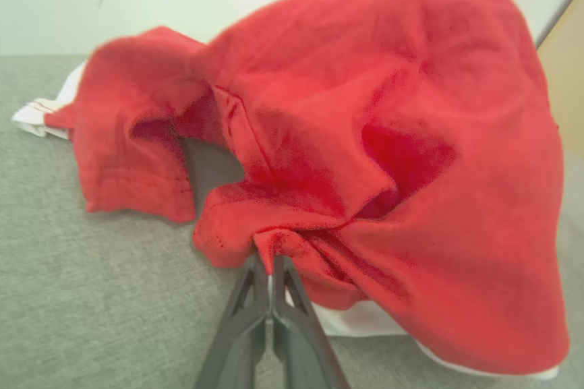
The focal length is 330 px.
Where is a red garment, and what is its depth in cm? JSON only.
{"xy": [370, 98], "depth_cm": 10.4}
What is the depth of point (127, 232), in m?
0.135
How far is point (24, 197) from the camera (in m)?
0.135
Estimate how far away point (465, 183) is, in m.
0.097
